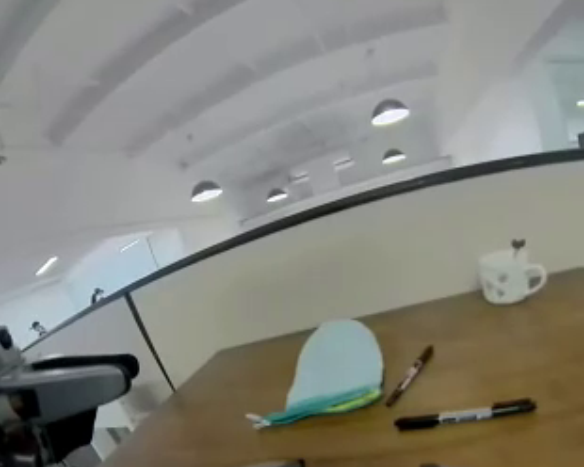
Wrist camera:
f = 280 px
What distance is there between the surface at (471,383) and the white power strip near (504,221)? not in the image
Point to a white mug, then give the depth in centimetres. (513,277), 40.9 cm
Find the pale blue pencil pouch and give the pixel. (326,366)
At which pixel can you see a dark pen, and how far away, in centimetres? (411,373), 31.9 cm
